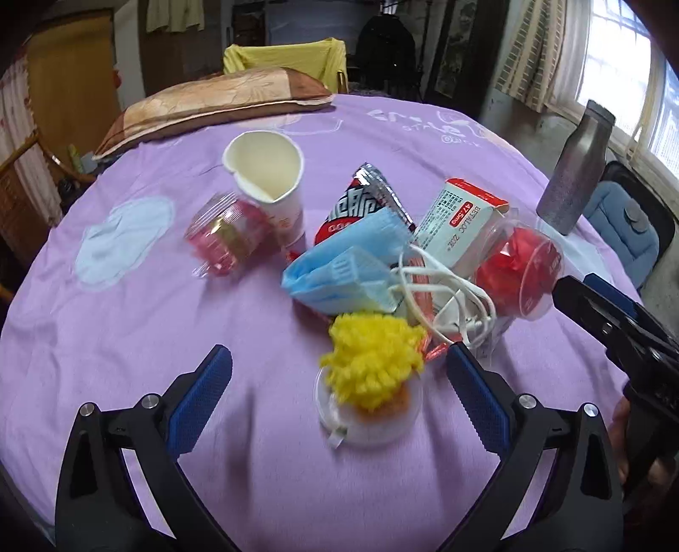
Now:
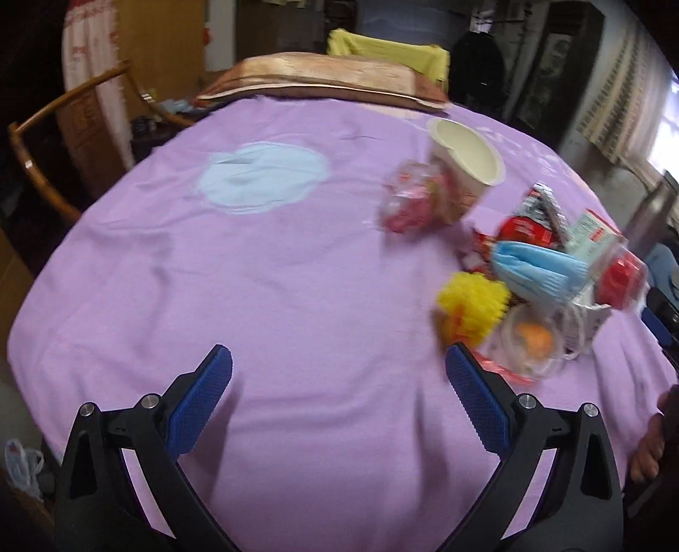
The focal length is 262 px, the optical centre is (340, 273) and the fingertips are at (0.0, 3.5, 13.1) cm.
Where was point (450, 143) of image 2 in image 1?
[234, 165]
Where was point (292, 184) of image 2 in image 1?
[138, 246]
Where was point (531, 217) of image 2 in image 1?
[352, 214]
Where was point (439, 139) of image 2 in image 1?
[226, 164]
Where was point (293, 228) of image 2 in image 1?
[132, 295]
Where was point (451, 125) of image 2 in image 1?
[243, 143]
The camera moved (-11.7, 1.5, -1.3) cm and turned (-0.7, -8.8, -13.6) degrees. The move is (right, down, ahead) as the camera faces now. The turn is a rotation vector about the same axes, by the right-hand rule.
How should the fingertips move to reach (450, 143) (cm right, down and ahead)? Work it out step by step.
In image 1: (234, 165)
Lens distortion: too large to triangulate
Depth by eye ≈ 19.8 cm
Right of the camera ≈ 9.8 cm
Down from the camera ≈ -11.6 cm
From the fingertips = (right, down, depth) - fingertips = (9.8, -11.6, 19.8) - (0.0, 3.5, 13.1) = (9.8, -15.1, 6.7) cm
Is that point where the fingertips would close? no
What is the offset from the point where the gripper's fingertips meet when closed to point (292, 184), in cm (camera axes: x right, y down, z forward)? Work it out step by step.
In image 1: (138, 246)
Lens distortion: too large to triangulate
Depth by eye ≈ 26.0 cm
Right of the camera ≈ -5.0 cm
Down from the camera ≈ -9.3 cm
From the fingertips = (right, down, depth) - fingertips = (-5.0, -9.3, 26.0) - (0.0, 3.5, 13.1) = (-5.0, -12.8, 12.9) cm
Is that point where the fingertips would close? no
